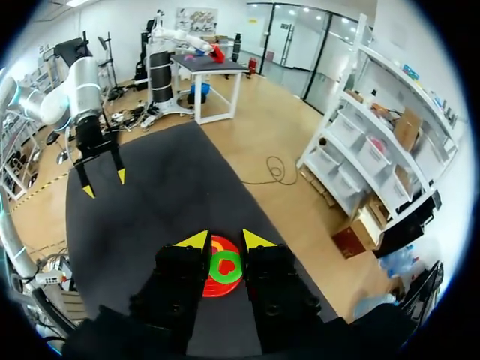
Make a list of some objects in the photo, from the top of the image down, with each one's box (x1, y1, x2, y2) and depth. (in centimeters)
- white plastic bin: [328, 111, 366, 148]; 102.5 cm
- white shelf: [322, 129, 398, 218]; 113.2 cm
- white plastic bin: [312, 146, 343, 175]; 134.7 cm
- white shelf: [304, 156, 354, 216]; 120.9 cm
- white plastic bin: [333, 163, 365, 199]; 115.6 cm
- cardboard box: [299, 165, 316, 183]; 159.5 cm
- cardboard box: [322, 190, 337, 208]; 136.1 cm
- red plate: [203, 235, 242, 297]; 30.9 cm

